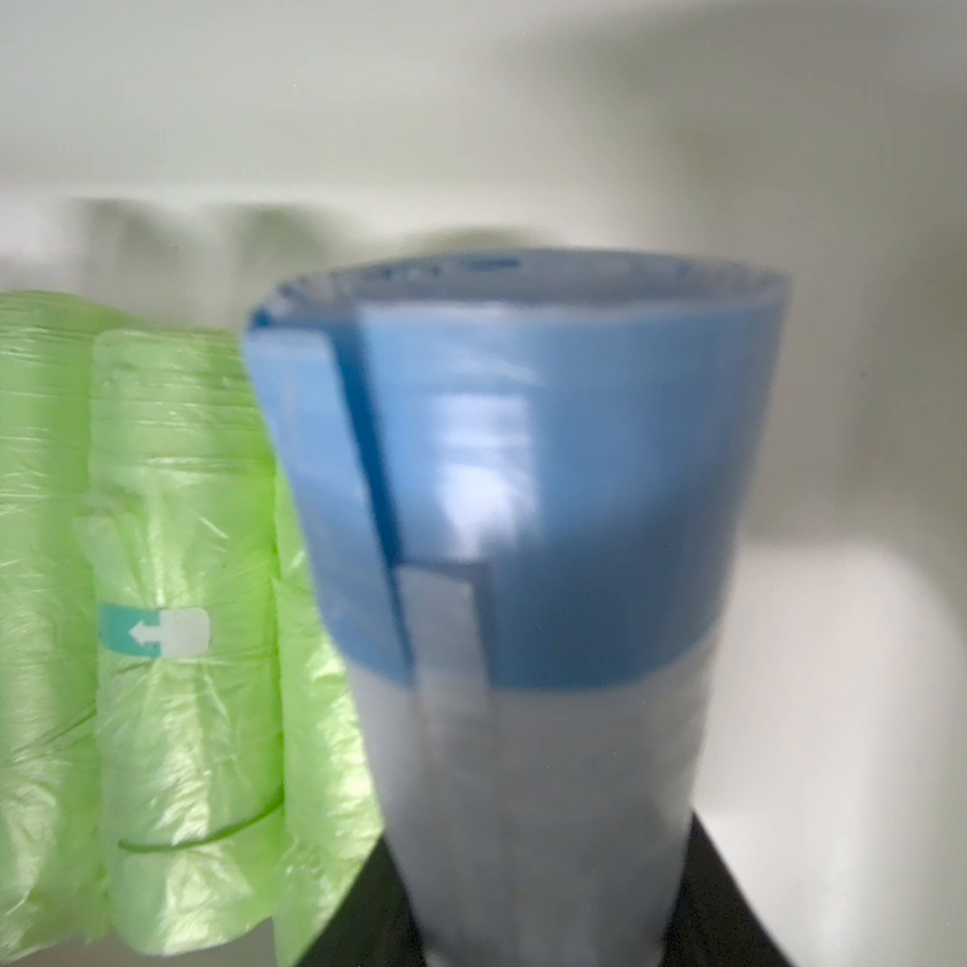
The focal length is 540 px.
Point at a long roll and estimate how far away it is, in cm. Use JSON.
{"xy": [180, 521], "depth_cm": 11.6}
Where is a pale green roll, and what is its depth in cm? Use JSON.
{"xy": [330, 797], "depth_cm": 11.0}
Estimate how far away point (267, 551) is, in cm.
11.9
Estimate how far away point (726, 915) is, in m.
0.061
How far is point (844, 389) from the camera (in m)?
0.127
